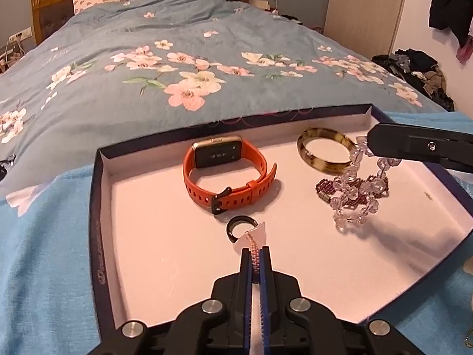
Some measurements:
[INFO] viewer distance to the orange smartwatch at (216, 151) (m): 0.207
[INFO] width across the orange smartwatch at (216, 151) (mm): 67
